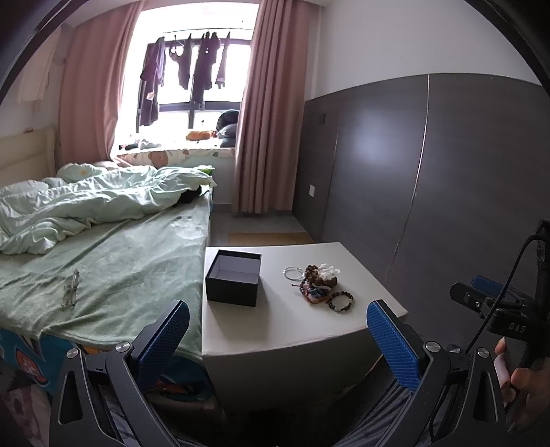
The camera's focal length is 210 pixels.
lens-to-point at [138, 88] distance: 178.4 cm
z offset the bed @ [103, 261] from the point at [120, 315]: 13.2 cm
distance the open black box @ [233, 281] to the low white table @ [282, 330]: 12.7 cm
